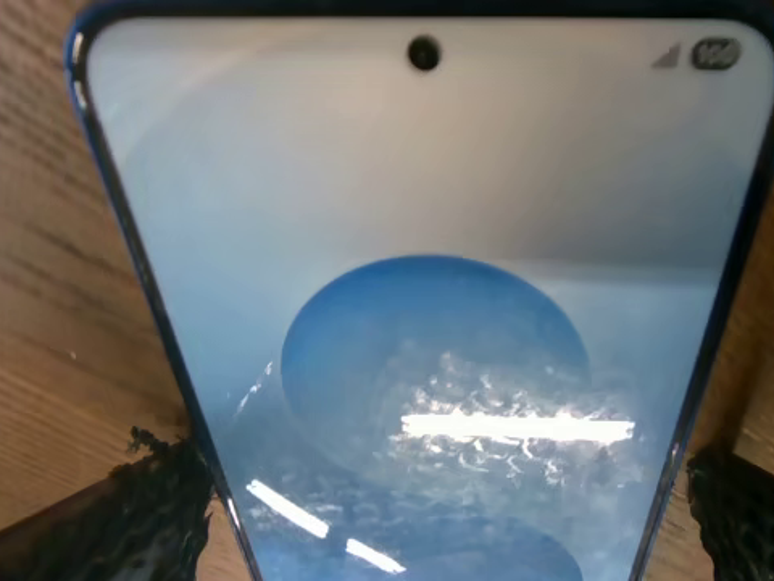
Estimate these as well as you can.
(1) Report the horizontal and vertical correction that brings the gripper in line with the phone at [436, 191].
Solution: Left: 0.00 meters, up: 0.06 meters
